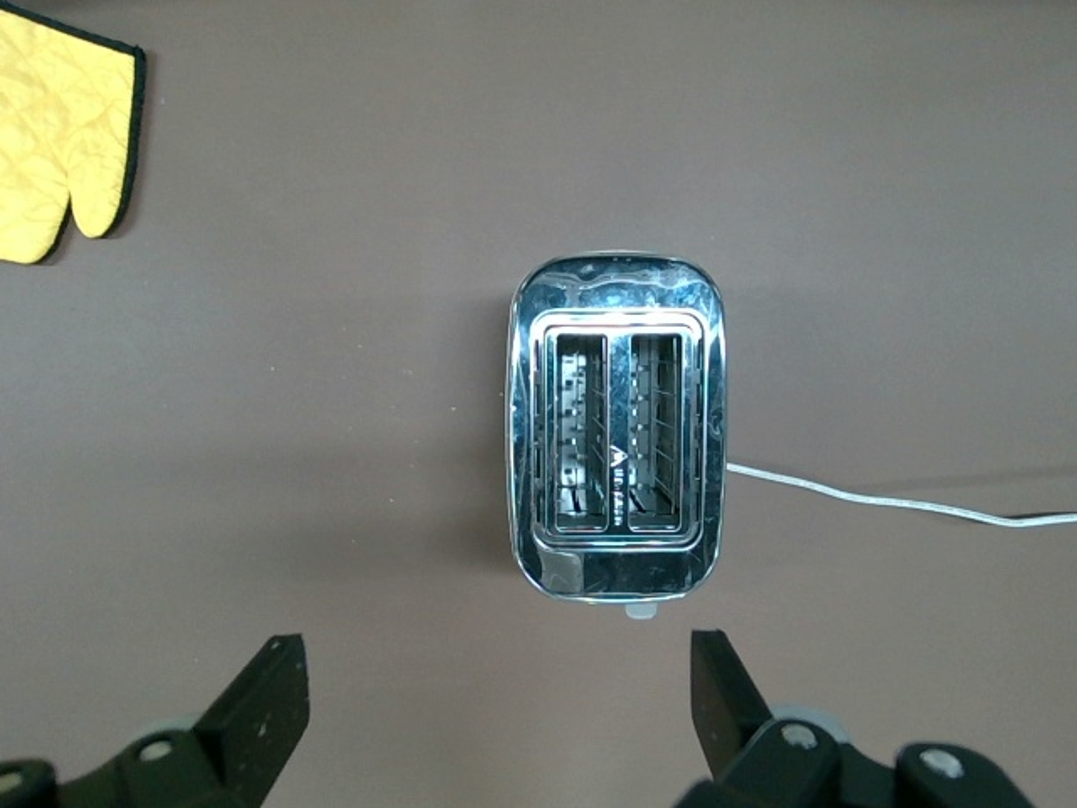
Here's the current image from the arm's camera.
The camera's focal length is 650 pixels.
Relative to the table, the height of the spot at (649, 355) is 10.2 cm.
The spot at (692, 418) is 17.5 cm above the table.
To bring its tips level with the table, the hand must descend 47.7 cm.
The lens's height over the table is 63.6 cm.
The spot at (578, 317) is 18.4 cm above the table.
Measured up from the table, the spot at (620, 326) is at 18.2 cm.
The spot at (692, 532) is 18.1 cm above the table.
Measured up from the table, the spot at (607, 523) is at 18.0 cm.
